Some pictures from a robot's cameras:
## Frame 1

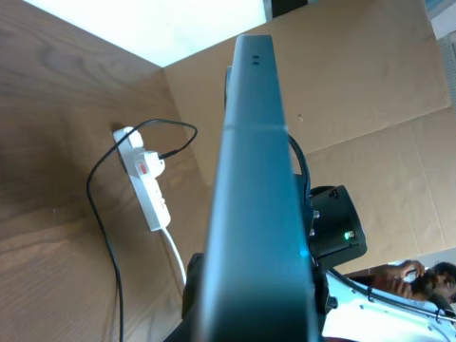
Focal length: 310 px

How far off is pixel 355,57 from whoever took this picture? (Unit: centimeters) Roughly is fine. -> ~86 centimeters
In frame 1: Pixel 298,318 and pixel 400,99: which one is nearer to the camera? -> Pixel 298,318
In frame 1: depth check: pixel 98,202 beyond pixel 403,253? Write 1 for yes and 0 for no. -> 0
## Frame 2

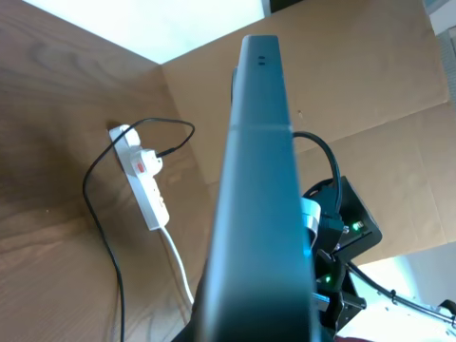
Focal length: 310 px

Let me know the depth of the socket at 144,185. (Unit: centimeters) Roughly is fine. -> ~61 centimeters
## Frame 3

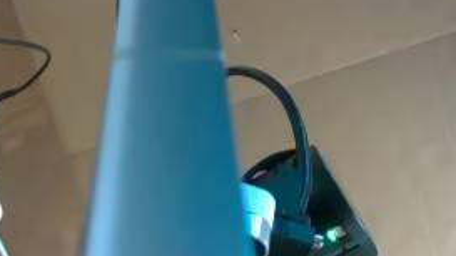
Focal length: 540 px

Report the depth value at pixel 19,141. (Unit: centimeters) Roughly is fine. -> ~79 centimeters
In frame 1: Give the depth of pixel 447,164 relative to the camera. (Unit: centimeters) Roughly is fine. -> ~85 centimeters
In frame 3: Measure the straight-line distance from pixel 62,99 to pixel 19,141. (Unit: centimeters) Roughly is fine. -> ~21 centimeters
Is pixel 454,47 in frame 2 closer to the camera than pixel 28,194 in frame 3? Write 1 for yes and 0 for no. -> 0
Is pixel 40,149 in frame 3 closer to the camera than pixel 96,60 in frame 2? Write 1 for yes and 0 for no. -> 0
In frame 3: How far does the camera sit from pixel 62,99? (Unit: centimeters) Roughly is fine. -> ~99 centimeters
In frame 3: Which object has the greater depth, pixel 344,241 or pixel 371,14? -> Pixel 371,14
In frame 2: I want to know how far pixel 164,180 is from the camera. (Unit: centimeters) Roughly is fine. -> ~75 centimeters
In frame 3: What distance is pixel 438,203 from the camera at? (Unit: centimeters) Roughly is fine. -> ~99 centimeters
